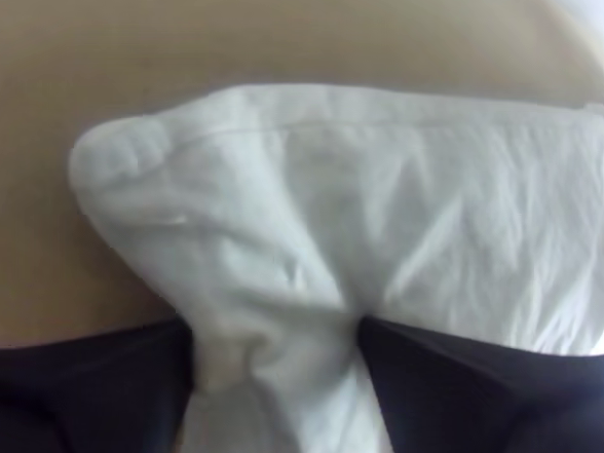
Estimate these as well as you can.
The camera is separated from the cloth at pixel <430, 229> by 0.119 metres.
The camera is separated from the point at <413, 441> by 0.077 metres.
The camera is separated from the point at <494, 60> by 0.172 metres.
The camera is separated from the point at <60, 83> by 0.094 metres.
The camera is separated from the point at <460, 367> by 0.062 metres.
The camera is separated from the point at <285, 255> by 0.104 metres.
